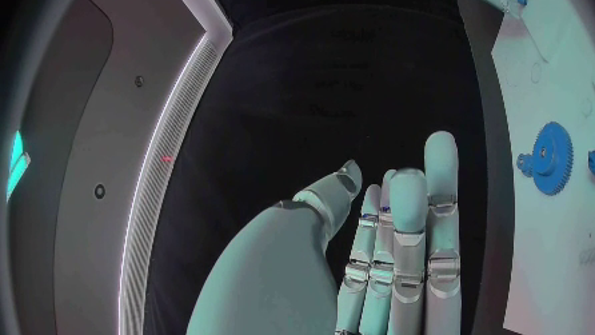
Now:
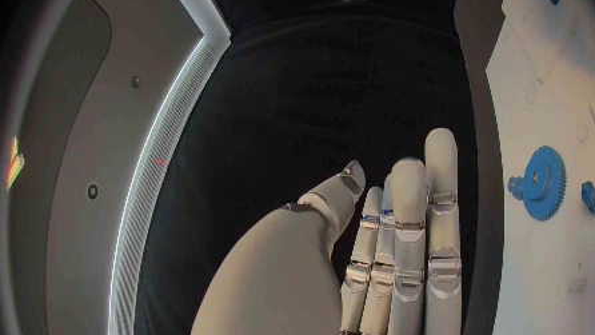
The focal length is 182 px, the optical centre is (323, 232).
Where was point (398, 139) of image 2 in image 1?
[404, 126]
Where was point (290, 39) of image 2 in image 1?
[293, 32]
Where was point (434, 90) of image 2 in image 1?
[439, 77]
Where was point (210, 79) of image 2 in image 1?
[213, 75]
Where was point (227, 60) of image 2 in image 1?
[230, 55]
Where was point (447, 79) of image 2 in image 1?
[452, 66]
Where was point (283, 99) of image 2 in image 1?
[288, 91]
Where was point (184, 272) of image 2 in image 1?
[193, 267]
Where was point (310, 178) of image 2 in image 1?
[317, 169]
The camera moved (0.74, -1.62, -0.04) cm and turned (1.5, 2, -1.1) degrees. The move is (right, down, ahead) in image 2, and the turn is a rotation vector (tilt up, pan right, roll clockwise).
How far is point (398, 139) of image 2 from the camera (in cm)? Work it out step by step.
In image 1: (404, 126)
Lens distortion: too large to triangulate
Depth: about 61.4 cm
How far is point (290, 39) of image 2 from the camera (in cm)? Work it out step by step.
In image 1: (293, 32)
Lens distortion: too large to triangulate
Depth: about 90.6 cm
